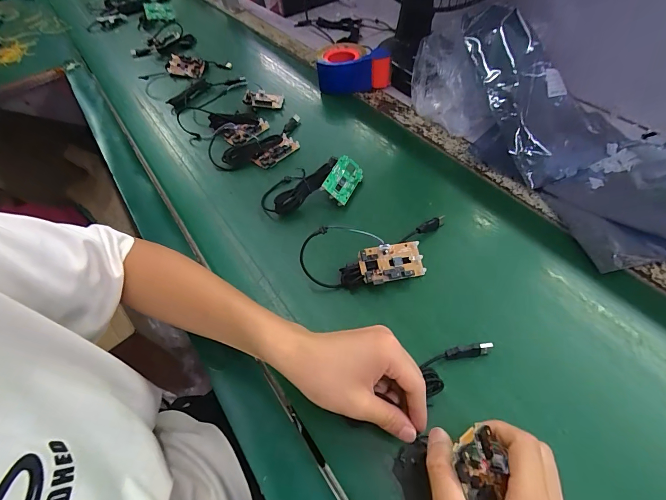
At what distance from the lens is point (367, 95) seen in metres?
0.69

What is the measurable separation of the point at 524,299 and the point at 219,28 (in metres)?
1.32

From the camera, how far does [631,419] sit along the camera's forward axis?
32.8 cm

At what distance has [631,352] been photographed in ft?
1.17

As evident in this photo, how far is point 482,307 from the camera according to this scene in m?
0.41

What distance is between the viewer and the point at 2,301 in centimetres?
24.2

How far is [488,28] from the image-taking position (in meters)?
0.53

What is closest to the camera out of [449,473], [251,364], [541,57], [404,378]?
[449,473]

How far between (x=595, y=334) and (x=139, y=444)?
0.49 metres

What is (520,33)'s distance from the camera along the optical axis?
0.55 meters

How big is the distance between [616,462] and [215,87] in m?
0.89

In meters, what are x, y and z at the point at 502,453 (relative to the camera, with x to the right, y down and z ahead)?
(0.132, 0.158, 0.267)

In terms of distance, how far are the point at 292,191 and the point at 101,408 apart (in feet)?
1.11

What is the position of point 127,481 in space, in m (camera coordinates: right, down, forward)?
(-0.190, 0.214, 0.316)

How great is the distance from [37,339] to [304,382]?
213 millimetres

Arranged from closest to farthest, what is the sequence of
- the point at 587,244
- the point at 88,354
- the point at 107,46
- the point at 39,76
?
the point at 88,354
the point at 587,244
the point at 39,76
the point at 107,46

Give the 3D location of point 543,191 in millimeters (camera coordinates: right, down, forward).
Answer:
(303, -84, 493)

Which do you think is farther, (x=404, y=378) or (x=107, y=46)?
(x=107, y=46)

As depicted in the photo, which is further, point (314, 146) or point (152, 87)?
point (152, 87)

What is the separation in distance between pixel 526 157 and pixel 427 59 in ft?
0.92

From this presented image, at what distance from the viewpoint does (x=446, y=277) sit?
16.85 inches

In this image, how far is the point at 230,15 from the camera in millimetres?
1148
